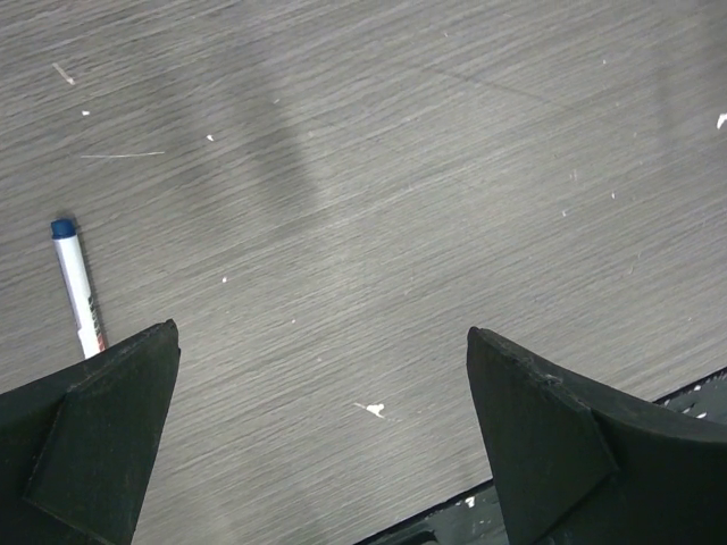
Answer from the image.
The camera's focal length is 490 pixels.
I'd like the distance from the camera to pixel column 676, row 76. Maybe 298 millimeters.
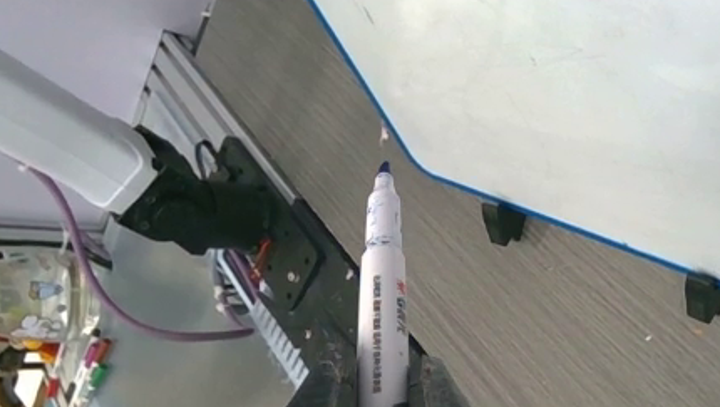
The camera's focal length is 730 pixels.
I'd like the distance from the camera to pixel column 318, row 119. Maybe 653 millimeters.
